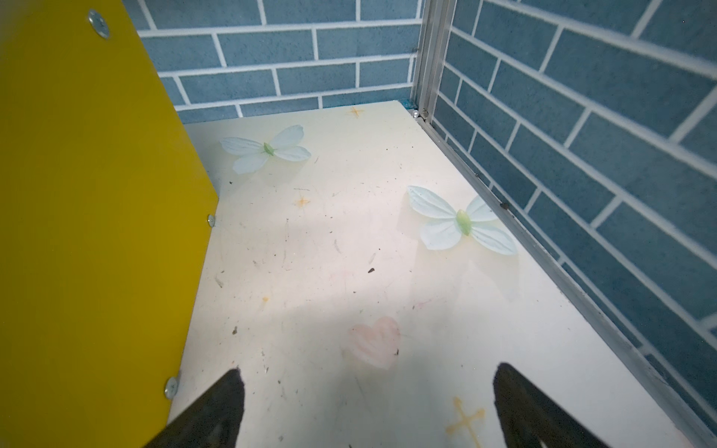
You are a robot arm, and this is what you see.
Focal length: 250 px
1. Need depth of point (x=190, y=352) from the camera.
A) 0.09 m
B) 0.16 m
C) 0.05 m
B) 0.16 m
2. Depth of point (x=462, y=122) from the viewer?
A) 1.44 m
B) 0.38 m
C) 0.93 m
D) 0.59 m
B) 0.38 m
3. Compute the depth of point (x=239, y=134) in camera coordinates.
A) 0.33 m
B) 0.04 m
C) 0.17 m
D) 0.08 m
A) 0.33 m
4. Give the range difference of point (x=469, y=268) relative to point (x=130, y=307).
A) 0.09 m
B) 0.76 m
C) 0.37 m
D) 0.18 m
A) 0.09 m
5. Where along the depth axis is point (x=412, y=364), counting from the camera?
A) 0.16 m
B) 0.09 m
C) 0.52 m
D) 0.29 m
A) 0.16 m
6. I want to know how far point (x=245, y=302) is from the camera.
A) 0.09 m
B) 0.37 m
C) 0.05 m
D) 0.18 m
D) 0.18 m
